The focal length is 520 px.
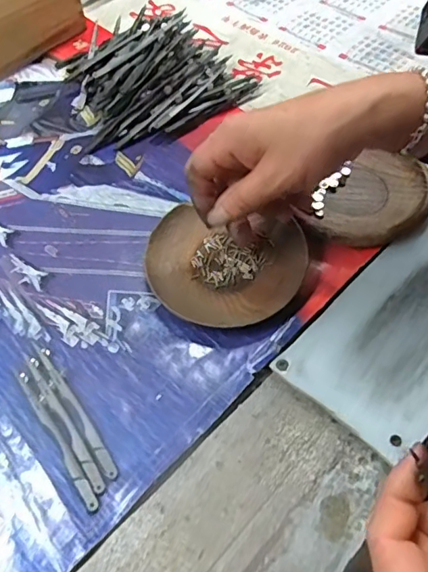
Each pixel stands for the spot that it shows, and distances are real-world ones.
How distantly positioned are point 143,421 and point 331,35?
438 mm

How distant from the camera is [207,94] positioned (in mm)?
475

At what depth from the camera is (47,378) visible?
0.342 m

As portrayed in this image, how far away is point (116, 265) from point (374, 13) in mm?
411

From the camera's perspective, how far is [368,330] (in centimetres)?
34.5

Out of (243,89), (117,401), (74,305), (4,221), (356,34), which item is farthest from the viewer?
(356,34)

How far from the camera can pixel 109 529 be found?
29.7 cm

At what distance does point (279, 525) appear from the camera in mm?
296

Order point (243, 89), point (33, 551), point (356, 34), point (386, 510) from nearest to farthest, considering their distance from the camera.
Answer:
point (386, 510) → point (33, 551) → point (243, 89) → point (356, 34)

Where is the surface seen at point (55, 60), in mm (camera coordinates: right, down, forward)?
(-170, -242, 527)

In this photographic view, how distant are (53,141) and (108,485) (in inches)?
12.07

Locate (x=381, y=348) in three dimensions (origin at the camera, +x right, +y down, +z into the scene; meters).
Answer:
(0.106, 0.038, 0.336)

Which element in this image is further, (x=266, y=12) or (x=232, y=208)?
(x=266, y=12)

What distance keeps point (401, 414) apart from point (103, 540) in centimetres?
18.3

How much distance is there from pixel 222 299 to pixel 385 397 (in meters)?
0.120

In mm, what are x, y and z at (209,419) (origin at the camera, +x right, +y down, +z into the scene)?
(-3, 80, 325)

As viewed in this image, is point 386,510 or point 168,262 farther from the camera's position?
point 168,262

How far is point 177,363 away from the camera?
0.343 meters

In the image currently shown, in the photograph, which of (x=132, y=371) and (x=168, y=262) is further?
(x=168, y=262)

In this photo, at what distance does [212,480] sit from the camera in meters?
0.309

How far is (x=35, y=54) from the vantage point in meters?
0.536

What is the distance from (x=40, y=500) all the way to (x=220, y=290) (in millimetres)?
169

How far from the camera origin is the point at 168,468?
1.027ft
